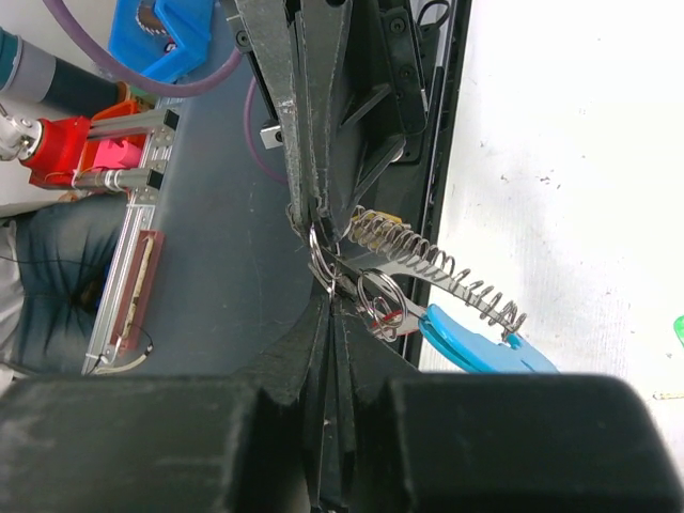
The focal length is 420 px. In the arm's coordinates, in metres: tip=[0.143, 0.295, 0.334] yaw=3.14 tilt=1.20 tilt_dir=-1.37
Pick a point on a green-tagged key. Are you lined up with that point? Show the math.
Green-tagged key: at (680, 321)
Going straight down, the gripper lands at: (487, 352)
Gap right in the picture ≈ 0.166 m
Gap up in the picture ≈ 0.022 m
Picture right, in the arm's axes = (cos(yaw), sin(yaw)) = (cos(3.14), sin(3.14)) = (-1.000, 0.002)
Picture up, in the arm's axes = (-sin(yaw), cos(yaw)) = (-0.002, -1.000)
Move = gap right * picture right + gap up * picture up = 0.166 * (-1.000, 0.002) + 0.022 * (-0.002, -1.000) = (-0.166, -0.022) m
New position = tip + move = (0.143, 0.295) + (-0.166, -0.022) = (-0.023, 0.273) m
Length of the move = sqrt((-0.166)^2 + (-0.022)^2) = 0.167 m
Lined up (within 0.02 m)? 0.167 >= 0.02, so no
